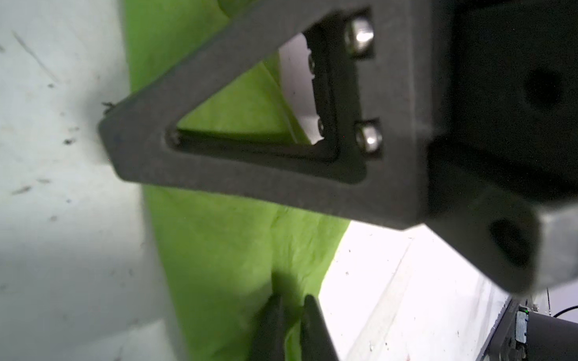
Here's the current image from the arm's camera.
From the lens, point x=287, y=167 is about 6.8 cm away.
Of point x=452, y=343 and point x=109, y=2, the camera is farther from point x=452, y=343.
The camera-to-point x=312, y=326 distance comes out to 8.0 cm.
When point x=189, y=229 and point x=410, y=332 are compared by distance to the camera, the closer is point x=189, y=229.
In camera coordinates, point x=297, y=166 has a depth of 6.9 cm.
